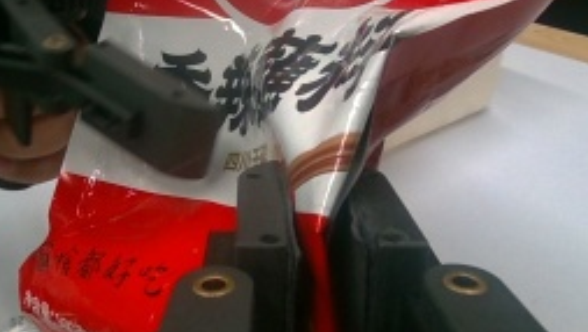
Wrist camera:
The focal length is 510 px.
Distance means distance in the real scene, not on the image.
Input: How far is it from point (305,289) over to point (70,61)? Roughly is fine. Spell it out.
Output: ten centimetres
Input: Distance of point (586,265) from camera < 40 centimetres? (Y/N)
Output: Y
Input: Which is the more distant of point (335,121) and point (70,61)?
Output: point (70,61)
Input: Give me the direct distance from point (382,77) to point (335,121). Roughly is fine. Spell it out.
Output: one centimetre
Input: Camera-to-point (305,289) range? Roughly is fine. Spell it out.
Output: eight centimetres
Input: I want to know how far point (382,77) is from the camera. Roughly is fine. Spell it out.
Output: nine centimetres
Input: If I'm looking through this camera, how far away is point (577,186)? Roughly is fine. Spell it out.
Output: thirty centimetres
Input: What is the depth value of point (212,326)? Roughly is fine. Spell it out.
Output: six centimetres
